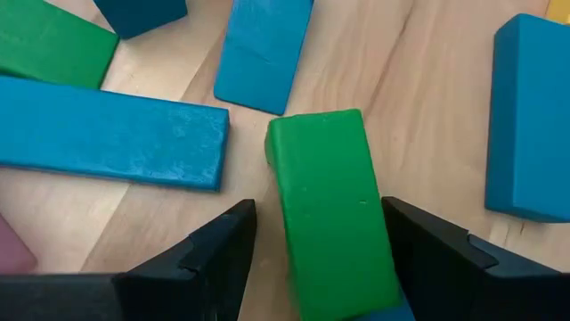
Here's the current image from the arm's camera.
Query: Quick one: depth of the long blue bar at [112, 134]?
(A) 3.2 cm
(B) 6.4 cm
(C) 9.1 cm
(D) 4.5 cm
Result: (C)
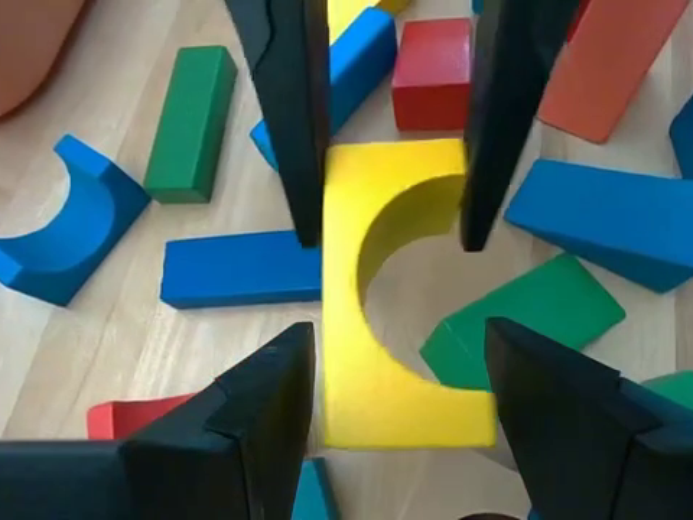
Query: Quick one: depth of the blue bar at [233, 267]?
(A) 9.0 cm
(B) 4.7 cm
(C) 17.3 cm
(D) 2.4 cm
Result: (C)
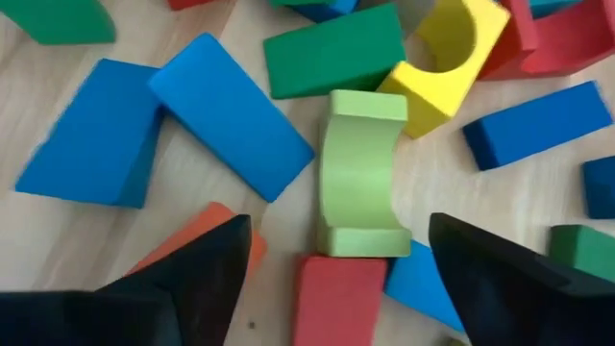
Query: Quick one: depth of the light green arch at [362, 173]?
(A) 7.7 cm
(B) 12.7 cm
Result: (B)
